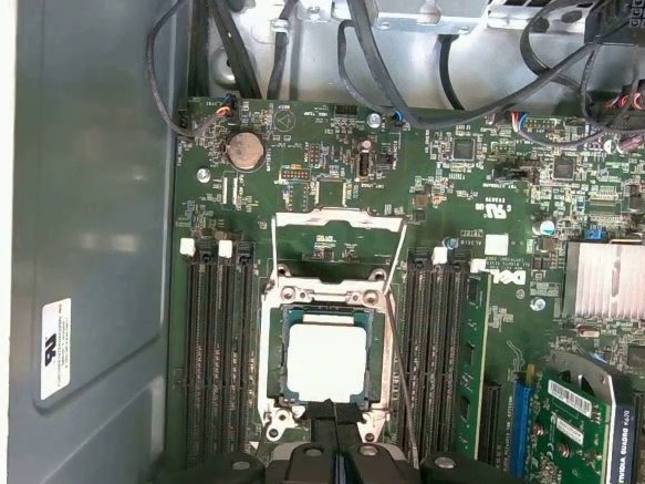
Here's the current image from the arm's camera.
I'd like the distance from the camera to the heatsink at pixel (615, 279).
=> Its depth is about 247 millimetres.
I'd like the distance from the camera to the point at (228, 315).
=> Its depth is about 247 millimetres.
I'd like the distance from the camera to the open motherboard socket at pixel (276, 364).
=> Its depth is about 251 millimetres.
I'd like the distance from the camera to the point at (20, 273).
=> Its depth is about 118 millimetres.
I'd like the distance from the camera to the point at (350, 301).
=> Its depth is about 248 millimetres.
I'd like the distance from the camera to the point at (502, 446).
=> Its depth is about 256 millimetres.
